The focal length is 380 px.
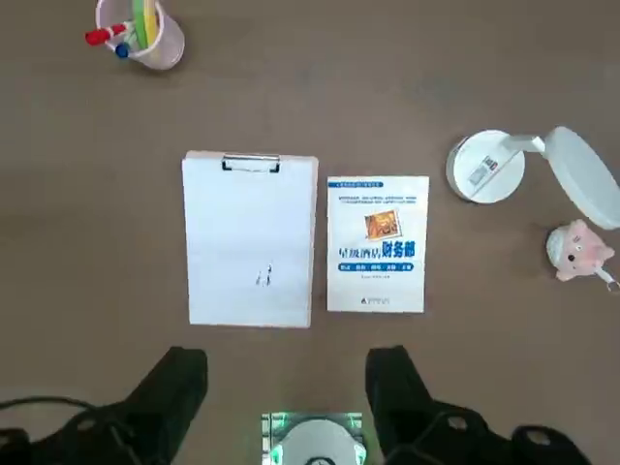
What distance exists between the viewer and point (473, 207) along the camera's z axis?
65.1 centimetres

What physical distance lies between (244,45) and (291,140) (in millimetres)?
166

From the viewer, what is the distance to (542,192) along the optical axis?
64.7 cm

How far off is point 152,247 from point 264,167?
0.812ft

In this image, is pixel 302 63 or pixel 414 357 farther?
pixel 414 357

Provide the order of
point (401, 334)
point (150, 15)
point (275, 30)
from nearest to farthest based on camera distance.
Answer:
point (150, 15) < point (275, 30) < point (401, 334)

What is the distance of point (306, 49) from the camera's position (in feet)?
1.958

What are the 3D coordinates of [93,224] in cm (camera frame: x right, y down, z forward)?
(-38.5, -2.2, 65.3)

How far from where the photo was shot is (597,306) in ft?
2.269

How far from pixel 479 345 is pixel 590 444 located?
32.9 cm

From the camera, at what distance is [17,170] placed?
0.633 meters

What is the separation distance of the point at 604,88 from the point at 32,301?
1.063 m

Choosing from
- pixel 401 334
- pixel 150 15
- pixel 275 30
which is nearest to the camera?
pixel 150 15

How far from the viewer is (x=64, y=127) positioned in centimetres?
62.0

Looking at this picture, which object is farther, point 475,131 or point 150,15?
point 475,131

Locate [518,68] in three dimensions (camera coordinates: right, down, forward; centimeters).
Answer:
(33.5, -27.4, 60.4)

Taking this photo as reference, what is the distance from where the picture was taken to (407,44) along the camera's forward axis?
59.5cm

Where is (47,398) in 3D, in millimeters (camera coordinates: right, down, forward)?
(-516, 316, 724)

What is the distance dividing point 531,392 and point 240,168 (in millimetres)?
700

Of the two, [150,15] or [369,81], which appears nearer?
[150,15]

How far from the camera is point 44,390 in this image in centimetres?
72.0

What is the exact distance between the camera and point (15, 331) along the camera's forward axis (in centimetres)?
69.4

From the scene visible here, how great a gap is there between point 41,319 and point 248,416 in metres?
0.430
